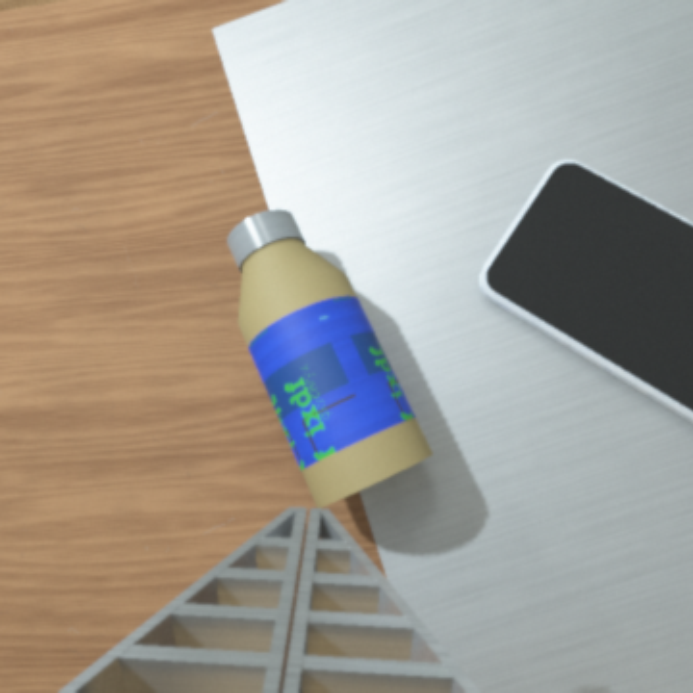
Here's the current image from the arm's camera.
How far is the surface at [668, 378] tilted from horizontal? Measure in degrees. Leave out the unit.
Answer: 0
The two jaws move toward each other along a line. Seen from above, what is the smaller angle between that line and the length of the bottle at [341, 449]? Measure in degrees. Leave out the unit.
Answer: 62
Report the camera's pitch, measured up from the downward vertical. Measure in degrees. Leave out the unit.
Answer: 12
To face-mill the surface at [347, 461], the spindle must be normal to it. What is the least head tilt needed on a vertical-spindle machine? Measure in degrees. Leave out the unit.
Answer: 10
